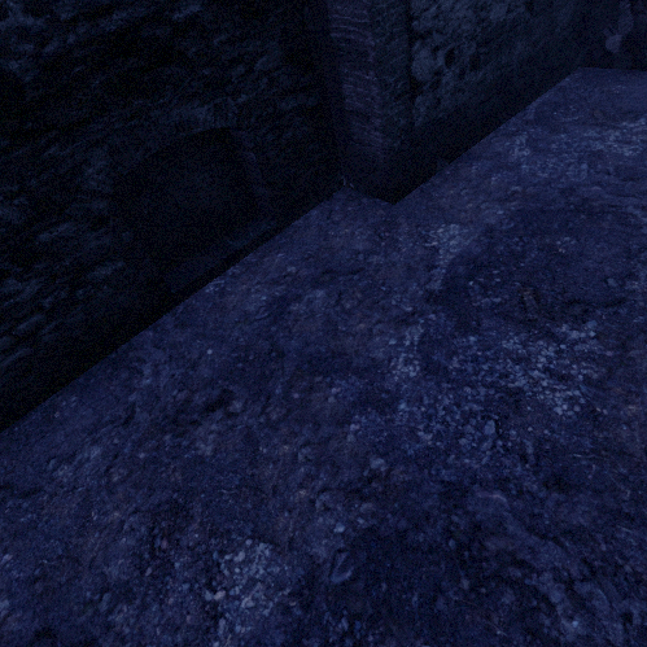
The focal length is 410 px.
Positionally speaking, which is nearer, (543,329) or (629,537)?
(629,537)

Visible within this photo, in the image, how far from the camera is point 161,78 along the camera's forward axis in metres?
3.16

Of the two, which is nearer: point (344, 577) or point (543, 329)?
point (344, 577)

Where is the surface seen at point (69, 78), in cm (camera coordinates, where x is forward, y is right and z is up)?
(276, -180, 174)

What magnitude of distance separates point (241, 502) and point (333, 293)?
1955 mm

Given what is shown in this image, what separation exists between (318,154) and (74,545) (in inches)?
166

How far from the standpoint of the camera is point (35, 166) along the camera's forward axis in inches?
114

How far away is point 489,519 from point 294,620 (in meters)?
1.21

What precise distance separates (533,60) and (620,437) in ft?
15.9

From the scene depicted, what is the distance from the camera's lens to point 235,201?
4.61 metres

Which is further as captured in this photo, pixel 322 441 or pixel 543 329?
pixel 543 329

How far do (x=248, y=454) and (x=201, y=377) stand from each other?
0.90m

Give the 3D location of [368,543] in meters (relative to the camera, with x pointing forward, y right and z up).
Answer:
(2.53, 0.26, -1.27)

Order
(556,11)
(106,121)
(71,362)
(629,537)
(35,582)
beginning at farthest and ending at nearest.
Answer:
(556,11) > (71,362) > (106,121) > (35,582) > (629,537)

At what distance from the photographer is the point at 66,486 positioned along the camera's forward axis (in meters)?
3.20

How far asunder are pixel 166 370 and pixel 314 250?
1922 millimetres

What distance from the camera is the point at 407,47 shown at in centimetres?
371

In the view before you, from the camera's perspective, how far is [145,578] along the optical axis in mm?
2666

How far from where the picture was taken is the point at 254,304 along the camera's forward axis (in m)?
4.10

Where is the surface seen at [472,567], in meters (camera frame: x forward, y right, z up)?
(2.36, 0.80, -1.29)

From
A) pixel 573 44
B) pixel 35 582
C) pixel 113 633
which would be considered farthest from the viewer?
pixel 573 44

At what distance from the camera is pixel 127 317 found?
4002 mm

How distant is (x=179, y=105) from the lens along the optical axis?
336 cm
